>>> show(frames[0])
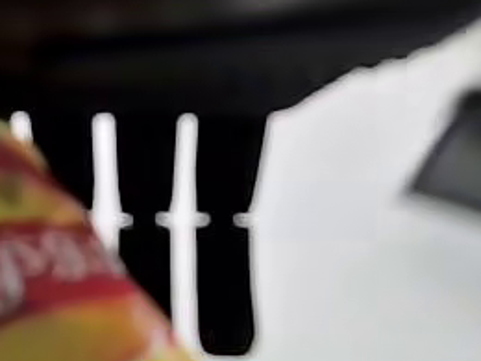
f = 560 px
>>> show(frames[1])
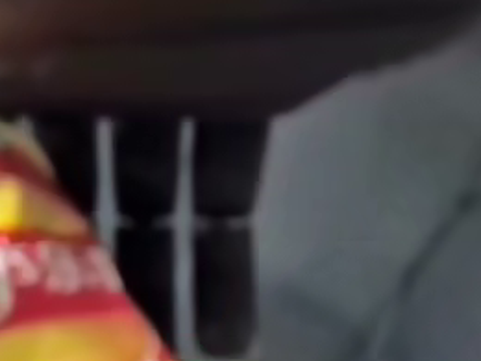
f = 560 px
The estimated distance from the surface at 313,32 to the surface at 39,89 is 3 cm.
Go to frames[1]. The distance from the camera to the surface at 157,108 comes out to 8 cm.
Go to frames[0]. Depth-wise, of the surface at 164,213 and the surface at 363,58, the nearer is the surface at 363,58.
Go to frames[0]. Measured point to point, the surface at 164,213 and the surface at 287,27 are 9 cm apart.
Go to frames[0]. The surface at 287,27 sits 6 cm from the camera.
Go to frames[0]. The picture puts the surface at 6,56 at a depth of 6 cm.
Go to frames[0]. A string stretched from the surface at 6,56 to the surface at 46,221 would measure 3 cm.
